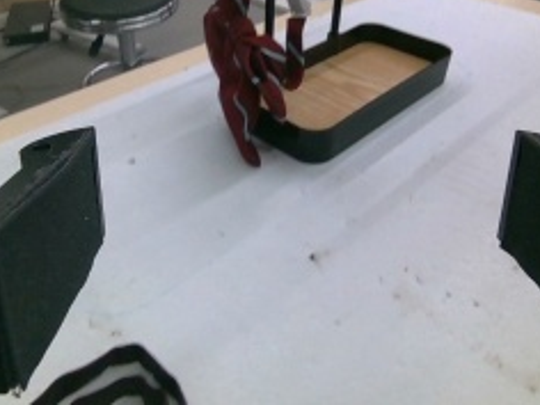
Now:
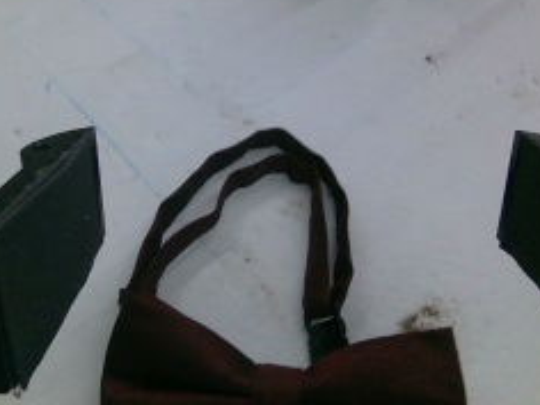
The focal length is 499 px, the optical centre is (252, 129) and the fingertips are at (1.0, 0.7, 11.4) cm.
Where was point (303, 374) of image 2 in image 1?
out of view
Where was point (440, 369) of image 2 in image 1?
out of view
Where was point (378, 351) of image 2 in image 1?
out of view
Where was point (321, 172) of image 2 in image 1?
[175, 397]
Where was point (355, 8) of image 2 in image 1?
[248, 203]
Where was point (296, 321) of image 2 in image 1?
out of view
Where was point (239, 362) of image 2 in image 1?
out of view
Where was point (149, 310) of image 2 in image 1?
out of view
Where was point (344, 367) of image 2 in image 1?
out of view
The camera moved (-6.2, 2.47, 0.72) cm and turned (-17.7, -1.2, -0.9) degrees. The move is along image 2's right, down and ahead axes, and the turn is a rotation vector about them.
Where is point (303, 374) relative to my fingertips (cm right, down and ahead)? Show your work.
Match in image 1: out of view, so can't triangulate
Estimated depth ~ 16.7 cm
Right of the camera = (x - centre x) * depth / focal length = (303 - 252) * 16.7 / 499 = 1.7 cm
Down from the camera = (y - centre y) * depth / focal length = (374 - 129) * 16.7 / 499 = 8.2 cm
From the fingertips = (right, down, depth) - fingertips = (1.7, 8.2, 16.7) - (1.0, 0.7, 11.4) = (0.7, 7.5, 5.3) cm
Between the fingers? no
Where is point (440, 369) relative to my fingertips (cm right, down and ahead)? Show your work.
Match in image 1: out of view, so can't triangulate
Estimated depth ~ 16.1 cm
Right of the camera = (x - centre x) * depth / focal length = (440 - 252) * 16.1 / 499 = 6.1 cm
Down from the camera = (y - centre y) * depth / focal length = (369 - 129) * 16.1 / 499 = 7.7 cm
From the fingertips = (right, down, depth) - fingertips = (6.1, 7.7, 16.1) - (1.0, 0.7, 11.4) = (5.1, 7.0, 4.7) cm
Between the fingers? no
